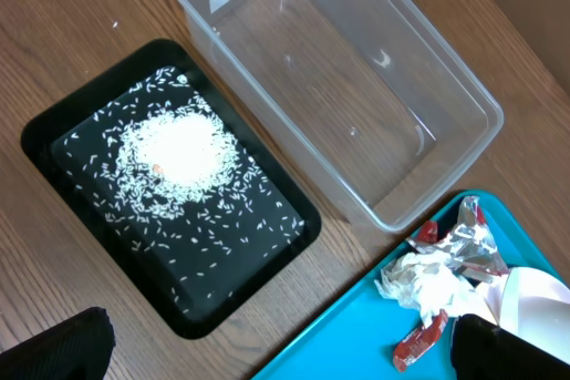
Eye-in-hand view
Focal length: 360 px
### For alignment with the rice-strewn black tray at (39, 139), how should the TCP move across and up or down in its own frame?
left: 24.6 centimeters / down: 3.1 centimeters

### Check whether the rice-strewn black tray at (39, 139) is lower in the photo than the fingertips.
no

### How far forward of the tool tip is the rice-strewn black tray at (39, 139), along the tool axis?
27.8 centimeters

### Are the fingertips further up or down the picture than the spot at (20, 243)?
down

